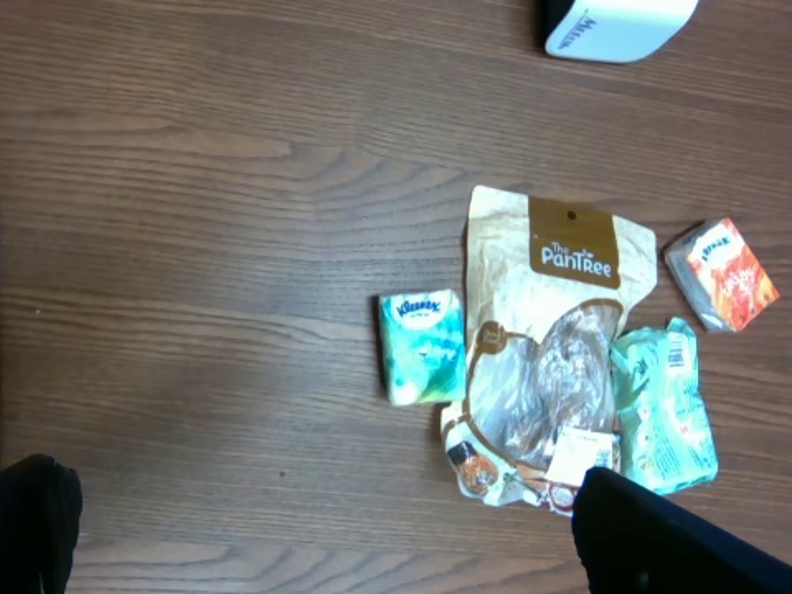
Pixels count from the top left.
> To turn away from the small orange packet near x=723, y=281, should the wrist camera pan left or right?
left
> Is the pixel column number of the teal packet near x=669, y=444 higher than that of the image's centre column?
yes
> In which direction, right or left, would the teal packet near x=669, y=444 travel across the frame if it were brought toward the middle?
left
